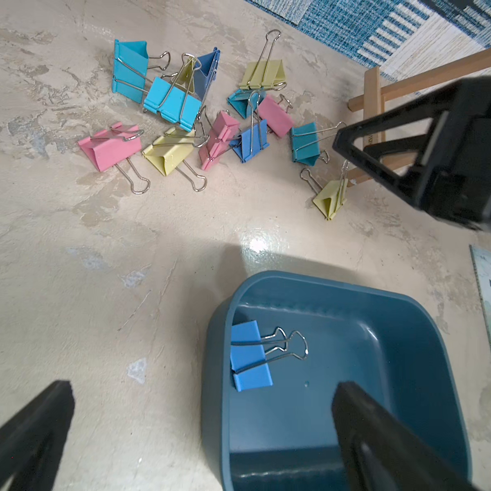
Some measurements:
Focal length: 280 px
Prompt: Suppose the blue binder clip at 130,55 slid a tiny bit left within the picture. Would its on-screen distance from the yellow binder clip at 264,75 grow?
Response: Yes

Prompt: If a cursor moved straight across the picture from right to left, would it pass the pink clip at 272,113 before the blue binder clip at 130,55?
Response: Yes

